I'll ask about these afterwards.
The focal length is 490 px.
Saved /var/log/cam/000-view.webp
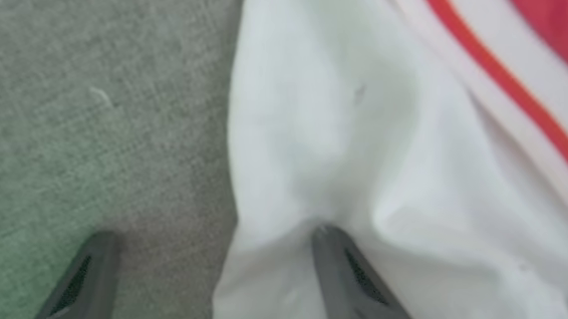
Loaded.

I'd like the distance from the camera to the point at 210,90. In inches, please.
Roughly 3.9 inches
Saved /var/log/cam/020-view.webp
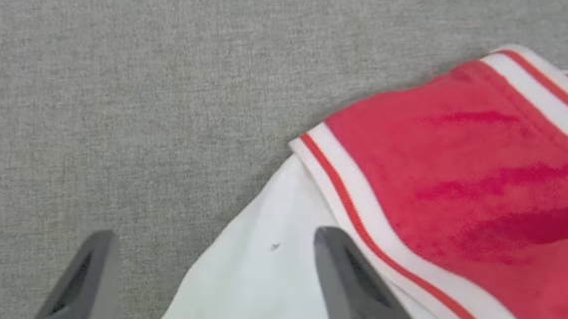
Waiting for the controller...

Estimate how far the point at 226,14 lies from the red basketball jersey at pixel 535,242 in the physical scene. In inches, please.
Roughly 6.4 inches
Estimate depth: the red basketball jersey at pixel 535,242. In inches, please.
Roughly 7.7 inches
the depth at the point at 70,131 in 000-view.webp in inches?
Roughly 3.6 inches
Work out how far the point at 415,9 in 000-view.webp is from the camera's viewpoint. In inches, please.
Roughly 3.9 inches
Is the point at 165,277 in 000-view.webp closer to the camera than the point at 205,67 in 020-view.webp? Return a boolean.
True
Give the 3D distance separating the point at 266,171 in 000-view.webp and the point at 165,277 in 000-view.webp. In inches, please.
Roughly 1.2 inches
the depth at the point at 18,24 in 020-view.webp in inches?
Roughly 8.7 inches
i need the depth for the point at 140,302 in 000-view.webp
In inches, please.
Roughly 3.9 inches
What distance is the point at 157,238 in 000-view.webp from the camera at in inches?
Roughly 3.9 inches
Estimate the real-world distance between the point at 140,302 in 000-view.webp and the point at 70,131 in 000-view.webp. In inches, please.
Roughly 1.5 inches
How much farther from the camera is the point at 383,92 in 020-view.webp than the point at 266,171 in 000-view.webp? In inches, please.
4.5 inches
